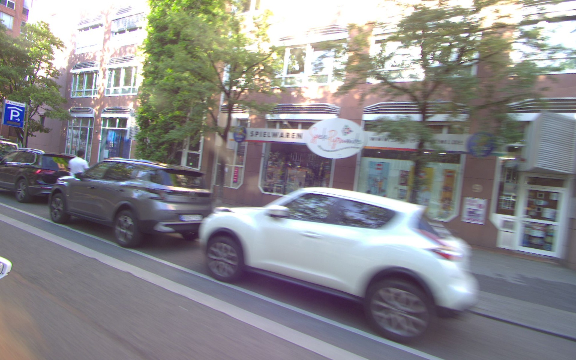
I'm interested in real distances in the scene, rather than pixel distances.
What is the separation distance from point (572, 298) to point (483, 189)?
536 centimetres

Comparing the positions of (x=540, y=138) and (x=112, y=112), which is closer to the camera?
(x=540, y=138)

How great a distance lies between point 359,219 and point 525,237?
8.95 meters

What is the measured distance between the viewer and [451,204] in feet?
36.4

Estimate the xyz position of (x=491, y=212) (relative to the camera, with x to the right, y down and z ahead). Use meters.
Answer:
(7.07, 0.83, 10.37)

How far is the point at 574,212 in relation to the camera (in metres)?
9.02

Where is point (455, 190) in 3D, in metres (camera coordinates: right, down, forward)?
(6.23, 0.08, 11.08)

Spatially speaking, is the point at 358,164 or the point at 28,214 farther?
the point at 358,164

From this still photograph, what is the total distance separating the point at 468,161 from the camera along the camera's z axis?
35.3 ft

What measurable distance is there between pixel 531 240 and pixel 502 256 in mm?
3196

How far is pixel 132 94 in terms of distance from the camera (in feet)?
68.3

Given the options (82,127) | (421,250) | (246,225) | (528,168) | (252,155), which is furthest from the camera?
(82,127)

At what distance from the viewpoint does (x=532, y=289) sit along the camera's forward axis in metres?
6.08

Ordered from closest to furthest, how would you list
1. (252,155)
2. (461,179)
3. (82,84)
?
(461,179) → (252,155) → (82,84)

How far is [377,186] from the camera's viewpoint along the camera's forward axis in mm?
12551

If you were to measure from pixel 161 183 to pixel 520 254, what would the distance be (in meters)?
11.3

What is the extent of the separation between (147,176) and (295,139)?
7.74 m

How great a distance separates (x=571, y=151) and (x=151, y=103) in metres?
17.9

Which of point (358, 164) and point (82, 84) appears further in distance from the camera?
point (82, 84)

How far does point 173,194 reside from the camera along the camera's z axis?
5610 millimetres

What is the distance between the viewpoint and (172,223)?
5.51 m

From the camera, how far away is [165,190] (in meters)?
5.46

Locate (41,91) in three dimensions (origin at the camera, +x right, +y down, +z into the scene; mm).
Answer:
(-16944, -6353, 20210)
